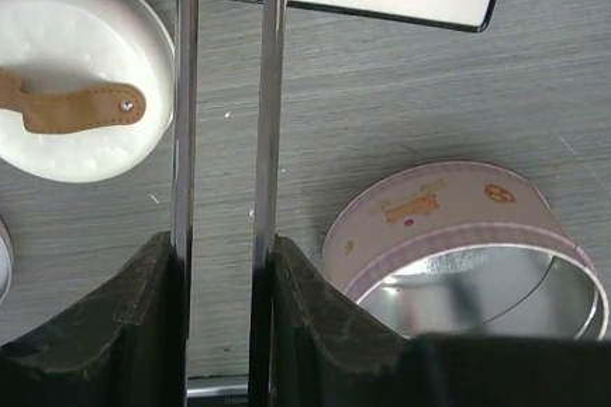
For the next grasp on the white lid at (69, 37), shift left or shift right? Left!
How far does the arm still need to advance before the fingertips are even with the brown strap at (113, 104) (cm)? 10.5 centimetres.
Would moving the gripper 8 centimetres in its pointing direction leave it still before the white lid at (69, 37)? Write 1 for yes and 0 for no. 1
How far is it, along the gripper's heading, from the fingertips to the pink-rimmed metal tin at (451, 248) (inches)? 2.0 inches more.
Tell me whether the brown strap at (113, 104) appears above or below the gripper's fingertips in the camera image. In the camera image, the brown strap at (113, 104) is above the gripper's fingertips.
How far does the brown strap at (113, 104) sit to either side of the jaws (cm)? Roughly 4.9 centimetres left.
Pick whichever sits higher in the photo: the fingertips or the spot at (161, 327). The fingertips are higher in the photo.
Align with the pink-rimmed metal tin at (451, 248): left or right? Right, as far as I can tell.
